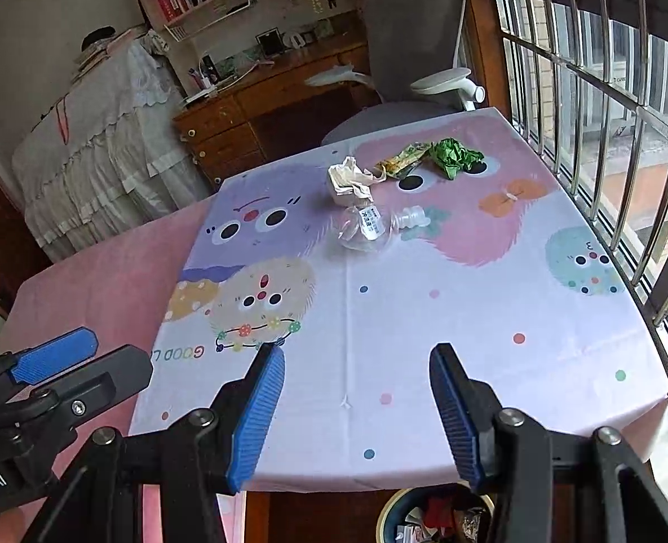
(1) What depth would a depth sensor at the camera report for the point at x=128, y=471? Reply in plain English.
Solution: I'd estimate 6.7 centimeters.
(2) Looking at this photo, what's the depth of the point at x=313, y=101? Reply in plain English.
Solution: The depth is 148.2 centimeters.
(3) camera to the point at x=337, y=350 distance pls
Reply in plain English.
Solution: Looks like 41.8 centimeters.
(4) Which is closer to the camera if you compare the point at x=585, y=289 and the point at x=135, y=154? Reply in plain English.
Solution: It's the point at x=585, y=289.
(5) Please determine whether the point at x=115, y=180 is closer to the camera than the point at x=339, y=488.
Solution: No
